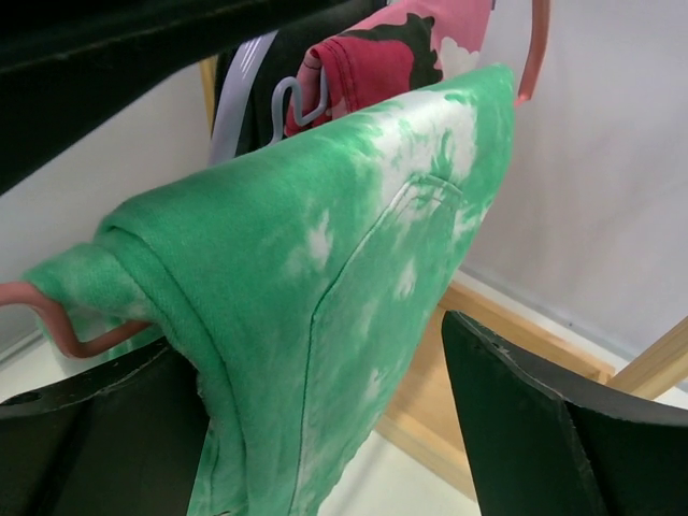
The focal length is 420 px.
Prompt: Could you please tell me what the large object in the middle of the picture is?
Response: A green and white tie-dye garment

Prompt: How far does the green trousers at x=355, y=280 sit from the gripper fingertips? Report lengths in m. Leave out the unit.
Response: 0.022

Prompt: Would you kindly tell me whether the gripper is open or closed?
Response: The gripper is open, with a wide gap between its fingers.

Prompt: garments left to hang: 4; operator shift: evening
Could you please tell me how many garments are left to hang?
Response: 4 garments

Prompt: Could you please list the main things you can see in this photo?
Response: Green and white garment, pink camouflage garment, hangers, wooden frame, black gripper fingers

